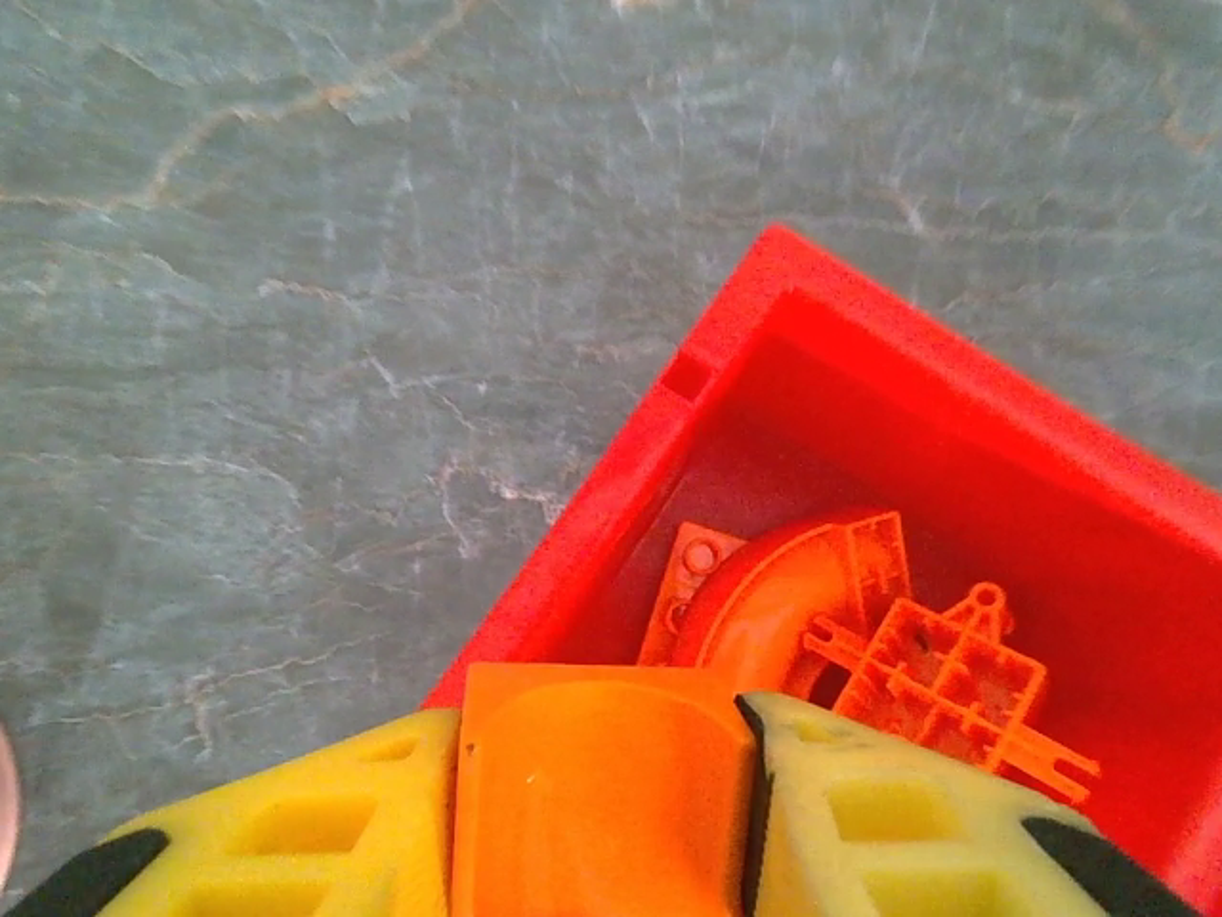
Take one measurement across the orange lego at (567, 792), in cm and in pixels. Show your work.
Actual size ≈ 3.0 cm
Endpoints: (456, 789), (748, 797)
Apparent size = √((748 - 456)² + (797 - 789)²) = 292 px
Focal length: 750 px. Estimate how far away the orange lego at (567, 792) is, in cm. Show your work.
Distance = focal length · actual size / apparent size = 750 · 3.0 / 292 = 7.7 cm
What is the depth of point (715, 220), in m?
0.225
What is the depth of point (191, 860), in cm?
5.9
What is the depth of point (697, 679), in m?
0.085
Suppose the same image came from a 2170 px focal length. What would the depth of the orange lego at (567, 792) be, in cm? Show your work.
Distance = focal length · actual size / apparent size = 2170 · 3.0 / 292 = 22.3 cm
